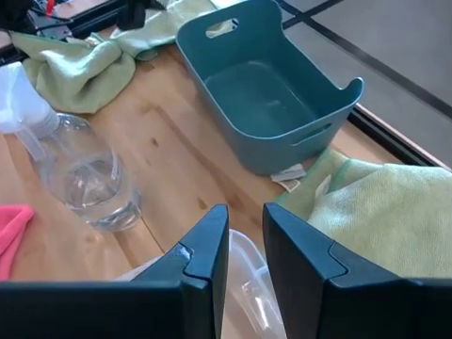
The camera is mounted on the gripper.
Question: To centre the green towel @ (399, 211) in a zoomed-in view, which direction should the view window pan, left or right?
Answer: Right

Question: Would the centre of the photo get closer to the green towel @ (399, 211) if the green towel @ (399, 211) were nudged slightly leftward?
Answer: Yes

